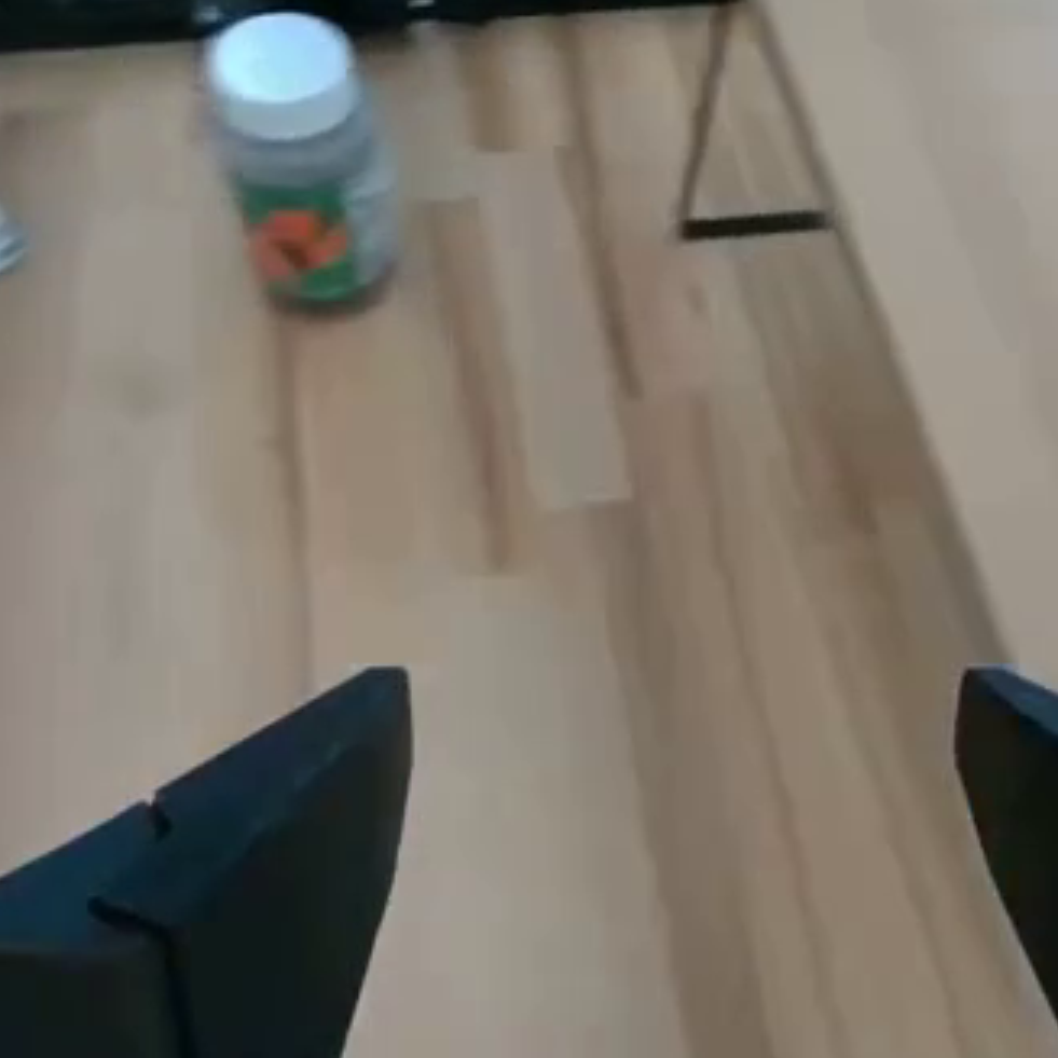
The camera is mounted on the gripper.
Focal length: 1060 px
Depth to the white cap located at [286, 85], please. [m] 0.377 m
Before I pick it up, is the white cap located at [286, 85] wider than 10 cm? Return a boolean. false
